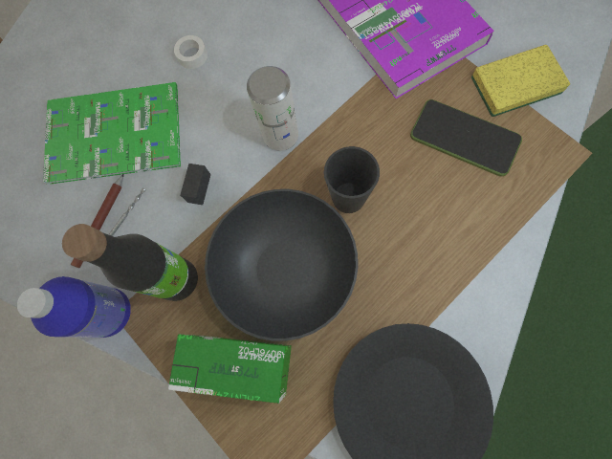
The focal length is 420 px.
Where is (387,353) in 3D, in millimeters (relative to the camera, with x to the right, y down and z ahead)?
(104, 157, 528)

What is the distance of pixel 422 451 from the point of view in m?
0.50

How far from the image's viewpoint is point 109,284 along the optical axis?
0.58 m

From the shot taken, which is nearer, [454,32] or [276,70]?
[276,70]

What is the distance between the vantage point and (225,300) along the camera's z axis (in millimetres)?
526

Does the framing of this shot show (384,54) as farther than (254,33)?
No

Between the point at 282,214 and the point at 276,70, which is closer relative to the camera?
the point at 276,70

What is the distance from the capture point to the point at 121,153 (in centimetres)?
62.5

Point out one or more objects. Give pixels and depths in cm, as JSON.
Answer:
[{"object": "plate", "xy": [412, 397], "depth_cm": 51.7}, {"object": "can", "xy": [273, 107], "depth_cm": 50.2}, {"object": "box", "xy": [230, 368], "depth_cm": 47.1}, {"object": "sponge", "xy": [519, 80], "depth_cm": 59.8}]

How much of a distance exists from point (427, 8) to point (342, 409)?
0.59 m

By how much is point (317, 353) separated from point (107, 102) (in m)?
0.50

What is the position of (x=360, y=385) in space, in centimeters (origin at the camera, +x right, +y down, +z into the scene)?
(6.9, 19.5, 52.0)

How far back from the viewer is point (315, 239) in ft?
1.87

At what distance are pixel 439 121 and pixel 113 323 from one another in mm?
526

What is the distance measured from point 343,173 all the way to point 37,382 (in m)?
1.28

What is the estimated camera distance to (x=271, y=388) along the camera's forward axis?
46.3cm

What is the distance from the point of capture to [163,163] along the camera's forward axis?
617 mm

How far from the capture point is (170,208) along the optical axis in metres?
0.61
